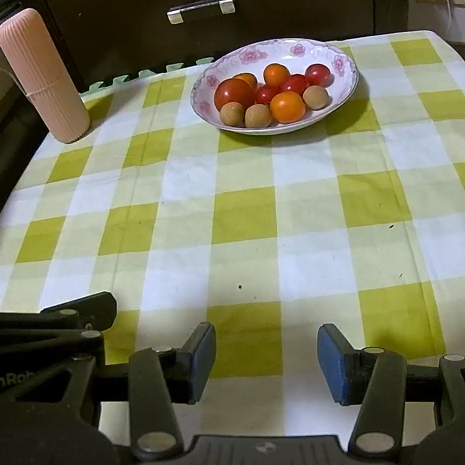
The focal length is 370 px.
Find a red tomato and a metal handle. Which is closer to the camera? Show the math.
Red tomato: pixel (232, 89), depth ≈ 36.0 cm
Metal handle: pixel (196, 10), depth ≈ 41.0 cm
Depths: 36.0 < 41.0
Closer to the camera: red tomato
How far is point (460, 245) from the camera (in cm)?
26.6
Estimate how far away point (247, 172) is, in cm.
35.1
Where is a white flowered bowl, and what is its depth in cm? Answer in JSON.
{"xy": [296, 53], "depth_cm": 41.9}
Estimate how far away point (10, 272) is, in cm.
32.9
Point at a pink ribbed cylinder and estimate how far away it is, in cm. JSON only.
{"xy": [25, 40], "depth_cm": 30.1}
